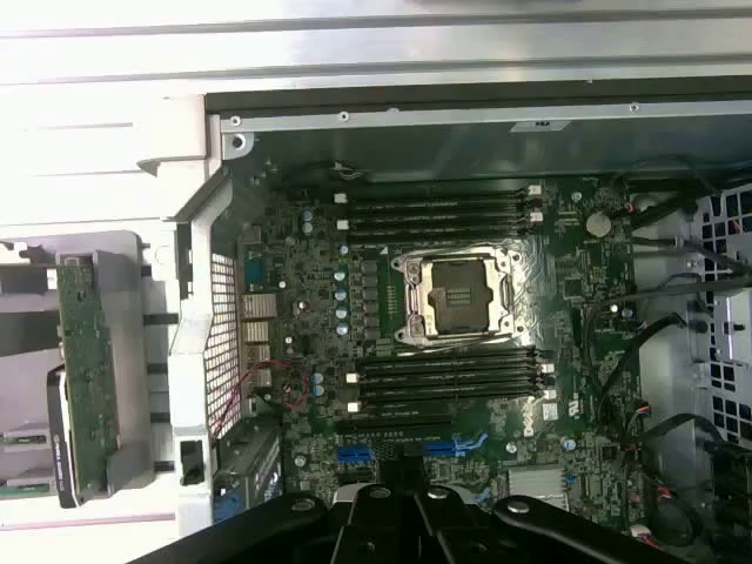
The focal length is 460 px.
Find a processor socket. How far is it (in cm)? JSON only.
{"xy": [452, 295], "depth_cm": 35.8}
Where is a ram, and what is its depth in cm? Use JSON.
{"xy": [24, 441], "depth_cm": 34.3}
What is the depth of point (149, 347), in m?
0.37
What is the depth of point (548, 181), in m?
0.36
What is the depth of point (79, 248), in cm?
36.7
